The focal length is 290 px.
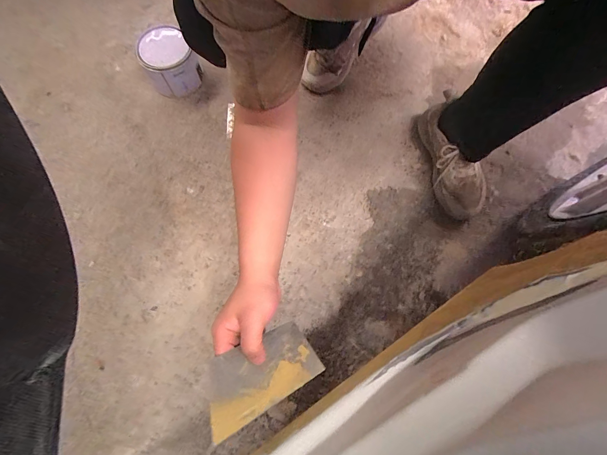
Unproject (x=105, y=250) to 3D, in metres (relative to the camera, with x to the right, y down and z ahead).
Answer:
(-0.444, 0.051, 0.650)

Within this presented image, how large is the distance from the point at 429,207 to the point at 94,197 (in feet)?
2.588

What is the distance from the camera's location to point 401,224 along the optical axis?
26.66 inches

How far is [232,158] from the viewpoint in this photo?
42.7 centimetres

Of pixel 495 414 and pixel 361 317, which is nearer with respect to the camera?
pixel 495 414

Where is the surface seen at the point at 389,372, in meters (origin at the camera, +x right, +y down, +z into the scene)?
(0.098, 0.167, 0.331)

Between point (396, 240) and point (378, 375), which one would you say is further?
point (396, 240)

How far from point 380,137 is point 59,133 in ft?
2.550

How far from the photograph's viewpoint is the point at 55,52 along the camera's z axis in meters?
0.784

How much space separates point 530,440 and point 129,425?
2.146ft

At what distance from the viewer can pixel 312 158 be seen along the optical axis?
709 millimetres

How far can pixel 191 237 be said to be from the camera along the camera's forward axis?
652 mm

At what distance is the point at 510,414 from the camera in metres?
0.246

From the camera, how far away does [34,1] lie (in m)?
0.804

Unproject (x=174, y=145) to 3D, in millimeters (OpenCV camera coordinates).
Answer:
(-317, -201, 709)

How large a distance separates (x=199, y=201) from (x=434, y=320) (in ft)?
1.785

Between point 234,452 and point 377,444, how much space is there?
0.397 meters

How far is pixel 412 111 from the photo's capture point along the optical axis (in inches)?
29.63

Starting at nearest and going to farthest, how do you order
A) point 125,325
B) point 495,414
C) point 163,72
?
point 495,414 → point 125,325 → point 163,72

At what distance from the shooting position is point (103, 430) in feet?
1.875

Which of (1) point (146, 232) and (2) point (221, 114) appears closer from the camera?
(1) point (146, 232)

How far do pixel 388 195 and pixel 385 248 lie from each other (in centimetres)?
13.0

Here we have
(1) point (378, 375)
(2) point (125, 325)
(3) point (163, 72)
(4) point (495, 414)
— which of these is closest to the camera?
(4) point (495, 414)
